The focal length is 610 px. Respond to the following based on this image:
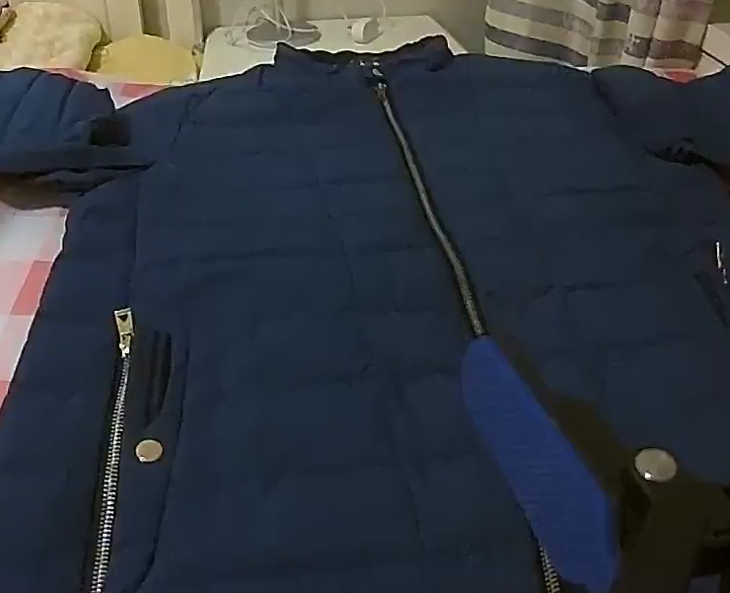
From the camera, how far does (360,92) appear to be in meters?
0.573

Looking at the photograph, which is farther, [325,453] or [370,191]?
[370,191]

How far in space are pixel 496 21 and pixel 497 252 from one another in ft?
2.758

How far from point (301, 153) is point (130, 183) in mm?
140

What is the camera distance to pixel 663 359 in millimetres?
319

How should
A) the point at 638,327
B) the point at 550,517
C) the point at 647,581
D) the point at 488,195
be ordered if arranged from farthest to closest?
1. the point at 488,195
2. the point at 638,327
3. the point at 550,517
4. the point at 647,581

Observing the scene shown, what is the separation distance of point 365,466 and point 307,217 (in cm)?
19.9

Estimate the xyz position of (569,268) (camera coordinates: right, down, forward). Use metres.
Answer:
(0.132, -0.012, 0.376)

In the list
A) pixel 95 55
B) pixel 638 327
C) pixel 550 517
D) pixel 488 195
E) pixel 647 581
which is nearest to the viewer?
pixel 647 581

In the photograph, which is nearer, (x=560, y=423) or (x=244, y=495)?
(x=560, y=423)

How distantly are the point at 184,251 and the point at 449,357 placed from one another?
181mm

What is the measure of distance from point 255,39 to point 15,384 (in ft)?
3.338

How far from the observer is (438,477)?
26.6 centimetres

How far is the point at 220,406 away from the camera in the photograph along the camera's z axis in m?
0.293

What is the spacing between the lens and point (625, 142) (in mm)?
502

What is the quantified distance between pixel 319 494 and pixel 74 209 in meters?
0.281

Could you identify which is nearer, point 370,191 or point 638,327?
point 638,327

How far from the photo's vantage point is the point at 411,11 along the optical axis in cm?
128.7

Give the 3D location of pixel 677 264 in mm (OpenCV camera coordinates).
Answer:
(216, -10, 380)

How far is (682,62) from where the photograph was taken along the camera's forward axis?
0.718 meters

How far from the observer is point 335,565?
23.3 cm

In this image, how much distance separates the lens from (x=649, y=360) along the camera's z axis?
0.320 metres

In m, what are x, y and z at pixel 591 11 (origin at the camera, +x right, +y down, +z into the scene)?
(0.414, -0.452, 0.914)
